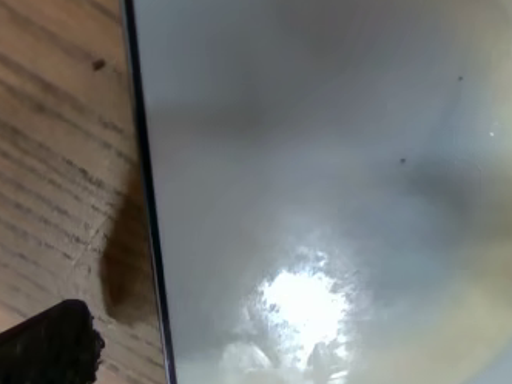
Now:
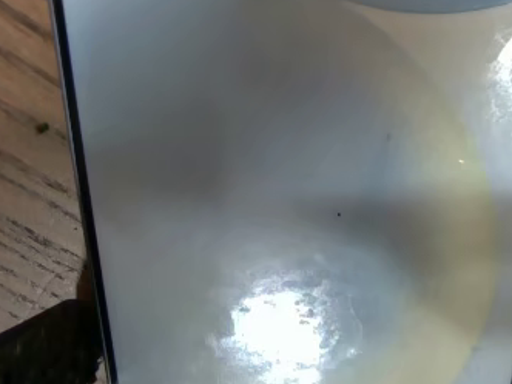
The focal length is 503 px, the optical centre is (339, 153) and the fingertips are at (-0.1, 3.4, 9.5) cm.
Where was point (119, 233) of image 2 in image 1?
[173, 176]
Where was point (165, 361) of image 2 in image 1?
[216, 304]
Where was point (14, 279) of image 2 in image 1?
[68, 220]
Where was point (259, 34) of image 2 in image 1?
out of view
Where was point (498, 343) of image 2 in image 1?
out of view
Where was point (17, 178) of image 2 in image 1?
[73, 117]
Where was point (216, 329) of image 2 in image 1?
[268, 276]
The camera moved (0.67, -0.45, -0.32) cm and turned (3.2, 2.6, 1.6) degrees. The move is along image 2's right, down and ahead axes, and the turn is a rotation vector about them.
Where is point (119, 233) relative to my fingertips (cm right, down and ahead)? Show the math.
In image 1: (173, 176)
Lens distortion: small
Corrected for the turn = (173, 176) rotated by (-3.2, -2.6, -1.6) degrees = (148, 210)
Parallax in x = 148 - 119 = 29 px
Pixels from centre = 148 - 339 = -191 px
Depth = (focal length * move right - pixels from centre * move ahead) / parallax = (503 * 0.67 - (-191) * (-0.32)) / 29 = (337.01 - 61.12) / 29 = 275.89 / 29 = 9.5 cm
Right of the camera = (x - centre x) * depth / focal length = (119 - 339) * 9.5 / 503 = -4.2 cm
Down from the camera = (y - centre y) * depth / focal length = (233 - 153) * 9.5 / 503 = 1.5 cm
From the fingertips = (right, down, depth) - fingertips = (-4.2, 1.5, 9.5) - (-0.1, 3.4, 9.5) = (-4.1, -1.9, 0.0) cm
Between the fingers? maybe
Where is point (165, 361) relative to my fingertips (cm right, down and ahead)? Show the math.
In image 1: (216, 304)
Lens distortion: small
Corrected for the turn = (216, 304) rotated by (-3.2, -2.6, -1.6) degrees = (194, 341)
Parallax in x = 194 - 165 = 29 px
Pixels from centre = 194 - 339 = -145 px
Depth = (focal length * move right - pixels from centre * move ahead) / parallax = (503 * 0.67 - (-145) * (-0.32)) / 29 = (337.01 - 46.4) / 29 = 290.61 / 29 = 10.0 cm
Right of the camera = (x - centre x) * depth / focal length = (165 - 339) * 10.0 / 503 = -3.5 cm
Down from the camera = (y - centre y) * depth / focal length = (361 - 153) * 10.0 / 503 = 4.1 cm
From the fingertips = (right, down, depth) - fingertips = (-3.5, 4.1, 10.0) - (-0.1, 3.4, 9.5) = (-3.4, 0.7, 0.5) cm
Between the fingers? maybe
